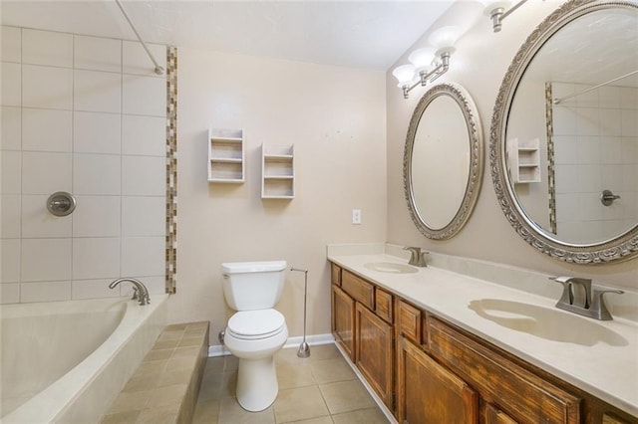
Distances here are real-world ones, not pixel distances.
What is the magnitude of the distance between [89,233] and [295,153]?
162 cm

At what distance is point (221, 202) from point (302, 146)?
0.81 m

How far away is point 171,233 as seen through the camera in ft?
6.82

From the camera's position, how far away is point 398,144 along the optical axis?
230 centimetres

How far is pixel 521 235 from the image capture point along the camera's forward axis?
1.22 metres

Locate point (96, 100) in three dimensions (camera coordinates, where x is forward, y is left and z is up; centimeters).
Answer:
(196, 160, 81)

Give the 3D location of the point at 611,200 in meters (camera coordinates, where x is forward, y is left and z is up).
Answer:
(0.96, -1.03, 0.04)

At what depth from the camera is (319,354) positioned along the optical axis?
7.13ft

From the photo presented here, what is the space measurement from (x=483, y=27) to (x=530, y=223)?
3.52 feet

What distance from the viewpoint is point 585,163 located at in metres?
1.05

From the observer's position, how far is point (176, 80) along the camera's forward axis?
2098 millimetres

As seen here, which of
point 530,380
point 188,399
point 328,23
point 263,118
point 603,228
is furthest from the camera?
point 263,118

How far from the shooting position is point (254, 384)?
1600 mm

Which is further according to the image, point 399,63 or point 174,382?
point 399,63

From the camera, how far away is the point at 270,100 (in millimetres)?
2260

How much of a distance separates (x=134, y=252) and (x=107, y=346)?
86cm

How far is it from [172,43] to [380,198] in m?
2.07

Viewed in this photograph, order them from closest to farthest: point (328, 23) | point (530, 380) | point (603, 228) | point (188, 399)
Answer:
point (530, 380) → point (603, 228) → point (188, 399) → point (328, 23)

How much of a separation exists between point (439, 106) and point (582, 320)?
1.37 m

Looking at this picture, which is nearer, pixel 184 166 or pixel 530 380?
pixel 530 380

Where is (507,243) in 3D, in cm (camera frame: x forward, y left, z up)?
(133, -92, -15)

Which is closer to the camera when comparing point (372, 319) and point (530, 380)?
point (530, 380)

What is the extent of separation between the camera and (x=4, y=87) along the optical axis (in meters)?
1.82
